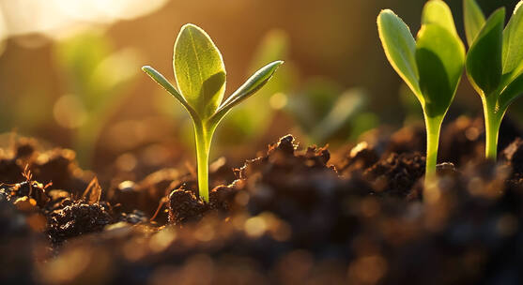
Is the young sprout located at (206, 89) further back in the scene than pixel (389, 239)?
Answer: yes
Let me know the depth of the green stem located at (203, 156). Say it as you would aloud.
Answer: twenty-four centimetres
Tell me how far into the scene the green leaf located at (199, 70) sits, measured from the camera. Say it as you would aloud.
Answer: twenty-three centimetres
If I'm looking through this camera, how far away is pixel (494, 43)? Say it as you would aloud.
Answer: twenty-one centimetres
